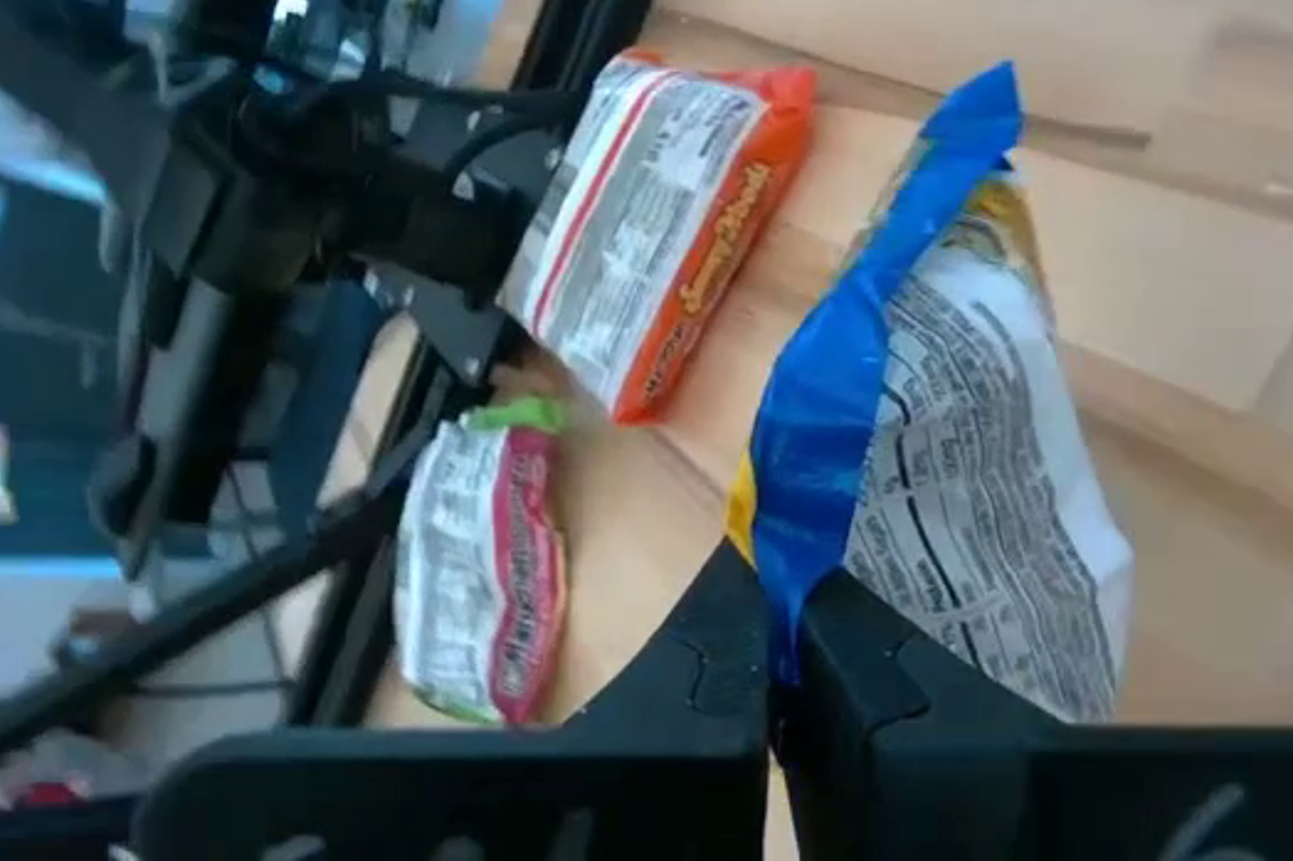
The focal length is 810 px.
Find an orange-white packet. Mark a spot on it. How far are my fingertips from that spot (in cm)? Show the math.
Where the fingertips would meet: pixel (775, 560), depth ≈ 10.9 cm
Orange-white packet: pixel (682, 159), depth ≈ 28.8 cm
Ahead = object depth - fingertip depth = 28.8 - 10.9 = 17.9 cm
Right of the fingertips ≈ -1.6 cm
Down from the fingertips ≈ -11.3 cm
Straight-line distance = √(ahead² + right² + down²) = √(17.9² + (-1.6)² + (-11.3)²) = 21.2 cm
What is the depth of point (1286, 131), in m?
0.178
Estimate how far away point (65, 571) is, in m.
4.010
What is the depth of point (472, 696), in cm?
34.2
